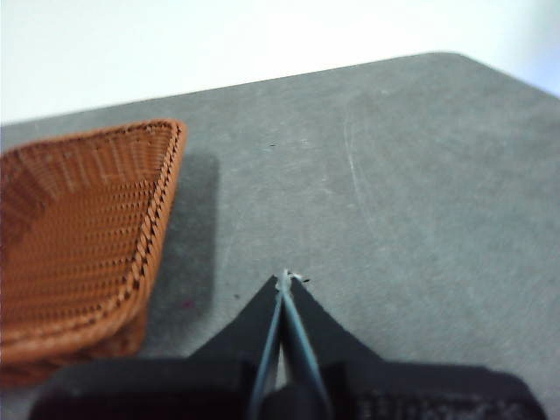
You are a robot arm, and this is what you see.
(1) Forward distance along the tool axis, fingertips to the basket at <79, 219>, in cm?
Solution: 23.5 cm in the pointing direction.
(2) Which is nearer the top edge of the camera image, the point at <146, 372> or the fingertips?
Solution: The fingertips are nearer the top of the camera image than the point at <146, 372>.
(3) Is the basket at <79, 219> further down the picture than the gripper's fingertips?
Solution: No.
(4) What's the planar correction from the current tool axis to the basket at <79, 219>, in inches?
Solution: It's 7.8 in to the left and 2.9 in down.
